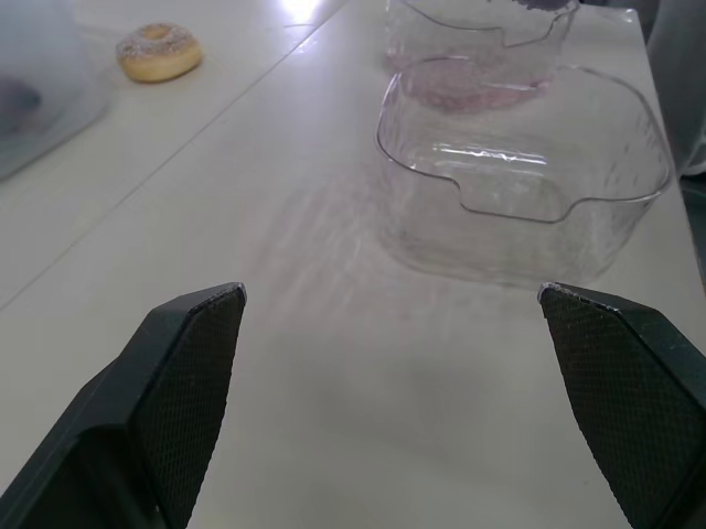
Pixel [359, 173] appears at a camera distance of 33 centimetres.
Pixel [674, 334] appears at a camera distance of 7 centimetres.
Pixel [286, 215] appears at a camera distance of 30 centimetres.
